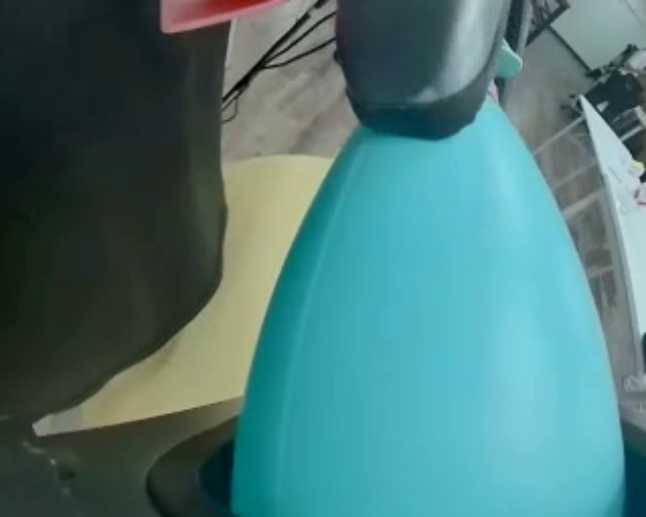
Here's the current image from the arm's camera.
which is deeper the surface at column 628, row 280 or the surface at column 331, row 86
the surface at column 331, row 86
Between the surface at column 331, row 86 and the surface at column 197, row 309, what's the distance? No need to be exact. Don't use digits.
one thousand nine hundred sixty-five millimetres
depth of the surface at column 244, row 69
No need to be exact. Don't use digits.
one thousand seven hundred ninety-five millimetres
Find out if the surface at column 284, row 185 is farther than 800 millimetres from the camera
no
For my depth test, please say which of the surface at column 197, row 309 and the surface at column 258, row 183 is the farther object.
the surface at column 258, row 183
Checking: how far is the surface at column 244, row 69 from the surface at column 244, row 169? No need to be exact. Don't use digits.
one thousand six hundred ninety-two millimetres
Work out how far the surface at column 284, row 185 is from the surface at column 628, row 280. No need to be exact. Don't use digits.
one thousand one hundred thirty-four millimetres
